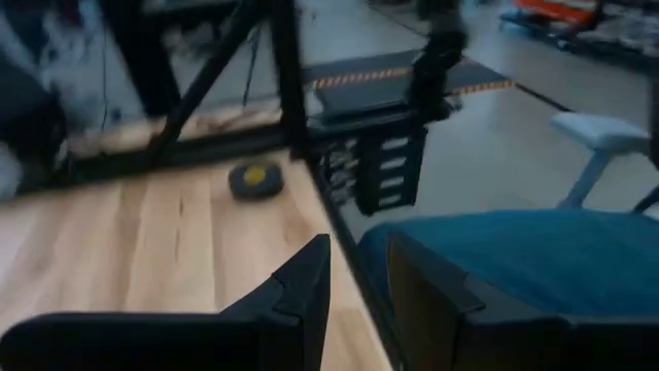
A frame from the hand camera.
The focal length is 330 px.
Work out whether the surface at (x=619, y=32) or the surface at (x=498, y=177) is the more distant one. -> The surface at (x=619, y=32).
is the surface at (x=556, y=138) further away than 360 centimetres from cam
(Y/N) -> N.
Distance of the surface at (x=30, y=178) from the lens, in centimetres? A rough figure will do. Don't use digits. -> Forty-six centimetres.
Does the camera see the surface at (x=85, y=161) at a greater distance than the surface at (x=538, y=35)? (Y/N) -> N.
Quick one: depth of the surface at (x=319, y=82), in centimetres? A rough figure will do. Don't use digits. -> Two hundred fifty-three centimetres.
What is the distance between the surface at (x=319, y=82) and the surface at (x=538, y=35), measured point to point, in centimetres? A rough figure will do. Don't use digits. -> Two hundred sixteen centimetres.
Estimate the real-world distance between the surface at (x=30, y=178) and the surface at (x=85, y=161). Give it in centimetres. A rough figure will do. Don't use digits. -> Seven centimetres.
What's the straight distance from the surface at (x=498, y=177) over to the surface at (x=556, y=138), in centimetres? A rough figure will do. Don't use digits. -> Fifty-eight centimetres.
